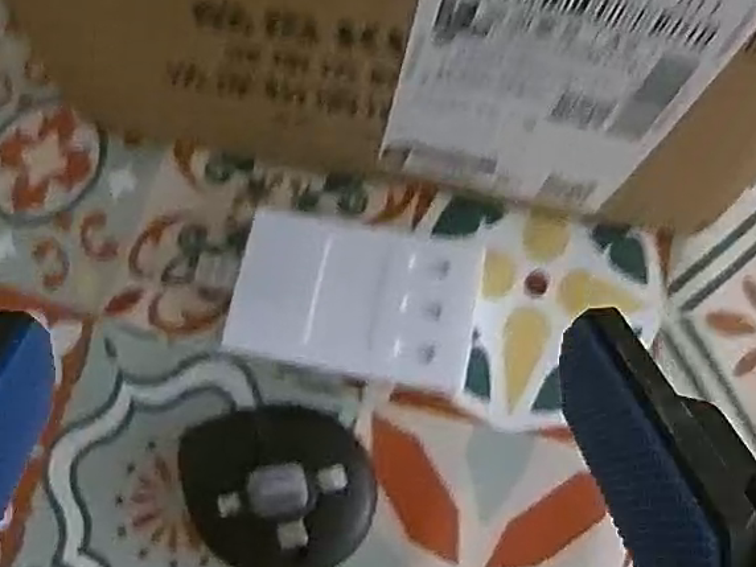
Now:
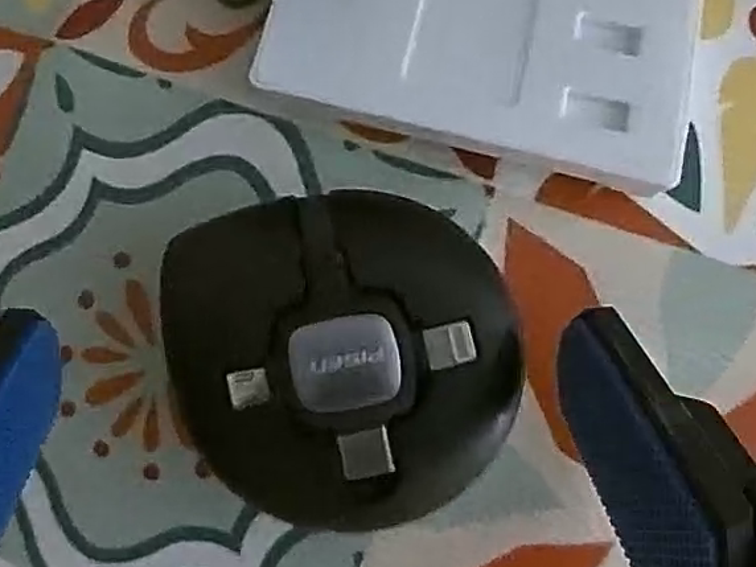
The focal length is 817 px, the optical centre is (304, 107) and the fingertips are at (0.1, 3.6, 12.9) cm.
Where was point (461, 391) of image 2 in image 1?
[344, 502]
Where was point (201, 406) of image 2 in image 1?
[203, 520]
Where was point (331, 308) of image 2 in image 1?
[270, 461]
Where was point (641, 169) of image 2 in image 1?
[441, 382]
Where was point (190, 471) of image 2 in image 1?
[197, 563]
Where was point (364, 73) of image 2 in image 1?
[284, 335]
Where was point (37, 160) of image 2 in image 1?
[96, 388]
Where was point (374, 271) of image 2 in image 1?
[293, 444]
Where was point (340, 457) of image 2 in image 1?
[279, 539]
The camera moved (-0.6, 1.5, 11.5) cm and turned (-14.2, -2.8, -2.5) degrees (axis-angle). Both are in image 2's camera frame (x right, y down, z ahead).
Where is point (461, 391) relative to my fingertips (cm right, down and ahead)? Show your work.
Match in image 1: (344, 502)
Lens distortion: too large to triangulate
Estimated depth ≈ 11.2 cm
Right of the camera ≈ 2.3 cm
Down from the camera ≈ 4.1 cm
Offset = (right, down, depth) − fingertips = (2.3, 4.1, 11.2) − (0.1, 3.6, 12.9) = (2.2, 0.5, -1.7) cm
Would the fingertips close on that exact spot? maybe
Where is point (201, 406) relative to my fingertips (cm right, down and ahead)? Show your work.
Match in image 1: (203, 520)
Lens distortion: too large to triangulate
Estimated depth ≈ 11.7 cm
Right of the camera ≈ -1.6 cm
Down from the camera ≈ 4.5 cm
Offset = (right, down, depth) − fingertips = (-1.6, 4.5, 11.7) − (0.1, 3.6, 12.9) = (-1.7, 0.9, -1.2) cm
Would the fingertips close on that exact spot? yes
